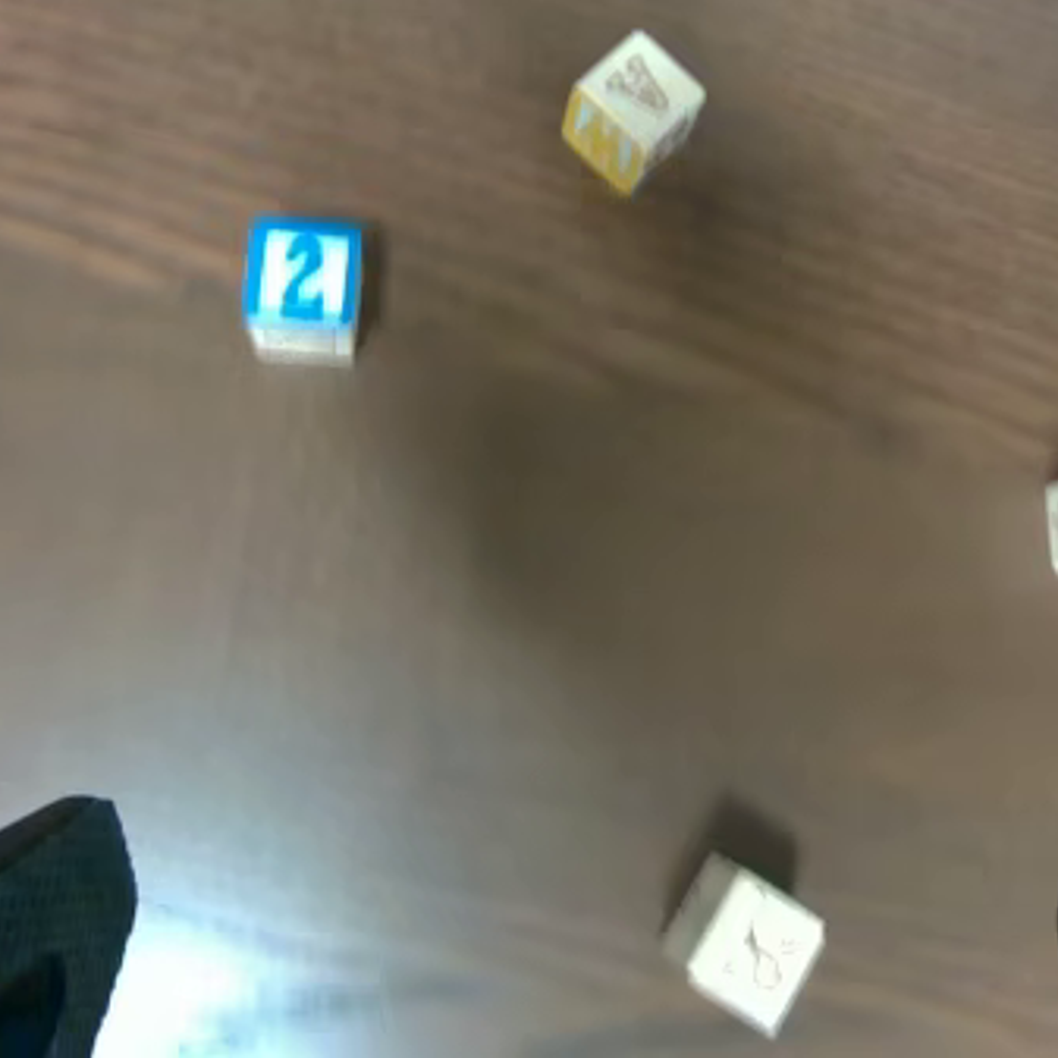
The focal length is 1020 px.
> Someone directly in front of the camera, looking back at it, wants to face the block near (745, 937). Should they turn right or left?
left
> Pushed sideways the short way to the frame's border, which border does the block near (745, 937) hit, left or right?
right
